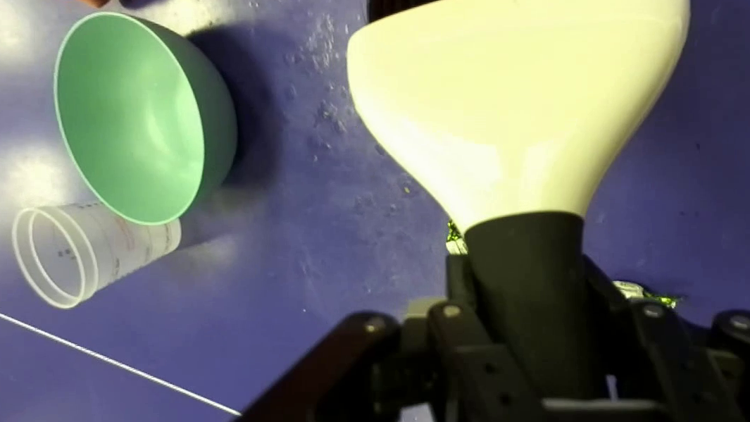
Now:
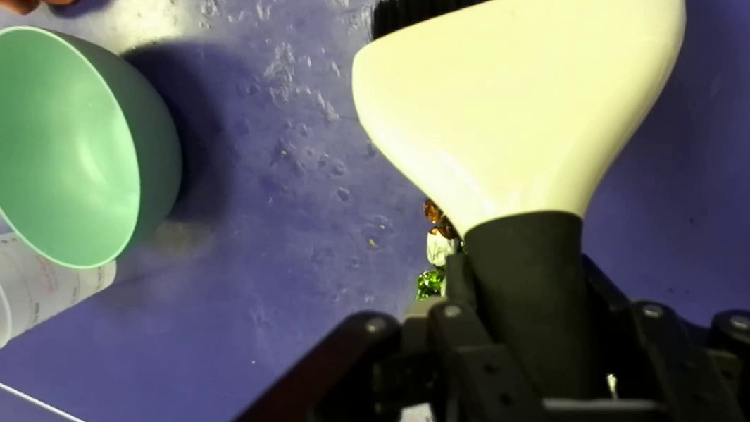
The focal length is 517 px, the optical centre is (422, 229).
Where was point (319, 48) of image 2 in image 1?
[355, 16]
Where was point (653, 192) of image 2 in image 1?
[661, 125]
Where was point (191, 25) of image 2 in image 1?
[243, 5]
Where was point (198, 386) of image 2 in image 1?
[255, 335]
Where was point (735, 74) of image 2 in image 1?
[731, 9]
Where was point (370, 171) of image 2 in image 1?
hidden
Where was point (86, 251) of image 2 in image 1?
[155, 210]
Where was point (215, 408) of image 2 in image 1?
[271, 356]
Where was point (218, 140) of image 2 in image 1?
[268, 107]
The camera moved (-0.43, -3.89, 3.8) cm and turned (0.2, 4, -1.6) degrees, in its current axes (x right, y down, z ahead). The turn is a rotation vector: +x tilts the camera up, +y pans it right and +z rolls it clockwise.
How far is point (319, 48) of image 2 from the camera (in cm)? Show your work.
Same point in image 1: (355, 16)
Lens distortion: small
Corrected for the turn = (355, 16) rotated by (-0.2, -4, 1.6) degrees = (324, 13)
Disparity in y = 13 - 48 = -35 px
Pixels from centre = 13 - 229 = -216 px
Depth = (focal length * move down - pixels from centre * move ahead) / disparity = (517 * (-3.89) - (-216) * 3.8) / (-35) = (-2011.13 - (-820.8)) / (-35) = -1190.33 / (-35) = 34.0 cm
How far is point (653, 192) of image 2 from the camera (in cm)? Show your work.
Same point in image 1: (661, 125)
Lens distortion: small
Corrected for the turn = (661, 125) rotated by (-0.2, -4, 1.6) degrees = (621, 136)
Disparity in y = 136 - 192 = -56 px
Pixels from centre = 136 - 229 = -93 px
Depth = (focal length * move down - pixels from centre * move ahead) / disparity = (517 * (-3.89) - (-93) * 3.8) / (-56) = (-2011.13 - (-353.4)) / (-56) = -1657.73 / (-56) = 29.6 cm
